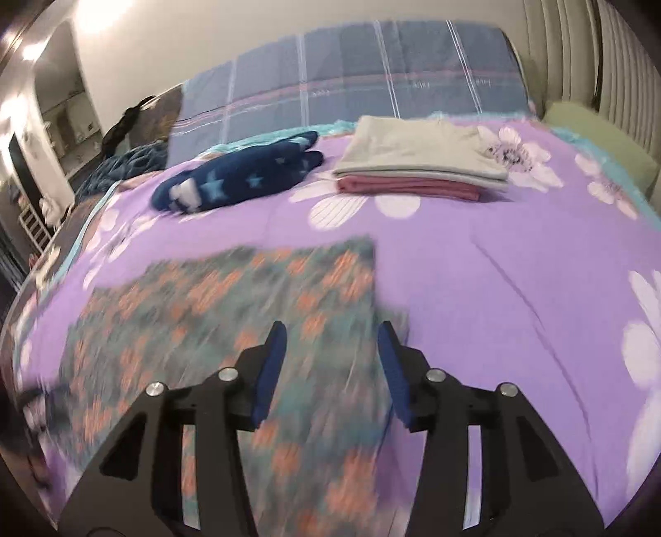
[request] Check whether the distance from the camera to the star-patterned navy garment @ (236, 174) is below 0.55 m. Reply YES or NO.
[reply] YES
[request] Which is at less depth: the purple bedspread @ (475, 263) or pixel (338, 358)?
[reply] pixel (338, 358)
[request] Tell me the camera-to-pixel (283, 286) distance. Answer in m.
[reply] 0.23
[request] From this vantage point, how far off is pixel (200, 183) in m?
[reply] 0.42
